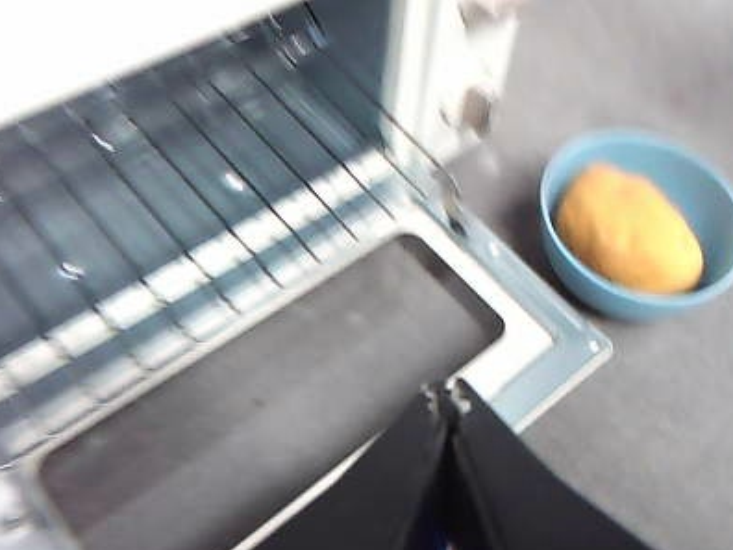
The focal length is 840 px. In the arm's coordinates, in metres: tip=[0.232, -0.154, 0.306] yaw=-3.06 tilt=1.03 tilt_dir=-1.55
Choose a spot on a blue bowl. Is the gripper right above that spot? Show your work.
Blue bowl: at (698, 189)
Where the gripper would land: below the picture
Error right in the picture ~ 0.180 m
Error up in the picture ~ 0.290 m
Picture right, in the arm's axes = (cos(yaw), sin(yaw)) = (cos(-3.06), sin(-3.06)) = (-0.997, -0.082)
Picture up, in the arm's axes = (-sin(yaw), cos(yaw)) = (0.082, -0.997)
Move = error right * picture right + error up * picture up = 0.180 * (-0.997, -0.082) + 0.290 * (0.082, -0.997) = (-0.156, -0.304) m
Target = tip + move = (0.232, -0.154) + (-0.156, -0.304) = (0.076, -0.458) m
Length of the move = sqrt((-0.156)**2 + (-0.304)**2) = 0.342 m
Lined up (within 0.02 m)? 0.342 >= 0.02, so no
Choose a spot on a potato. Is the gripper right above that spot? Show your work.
Potato: at (615, 221)
Where the gripper would land: below the picture
Error right in the picture ~ 0.124 m
Error up in the picture ~ 0.259 m
Picture right, in the arm's axes = (cos(yaw), sin(yaw)) = (cos(-3.06), sin(-3.06)) = (-0.997, -0.082)
Picture up, in the arm's axes = (-sin(yaw), cos(yaw)) = (0.082, -0.997)
Move = error right * picture right + error up * picture up = 0.124 * (-0.997, -0.082) + 0.259 * (0.082, -0.997) = (-0.102, -0.268) m
Target = tip + move = (0.232, -0.154) + (-0.102, -0.268) = (0.130, -0.422) m
Length of the move = sqrt((-0.102)**2 + (-0.268)**2) = 0.287 m
Lined up (within 0.02 m)? 0.287 >= 0.02, so no
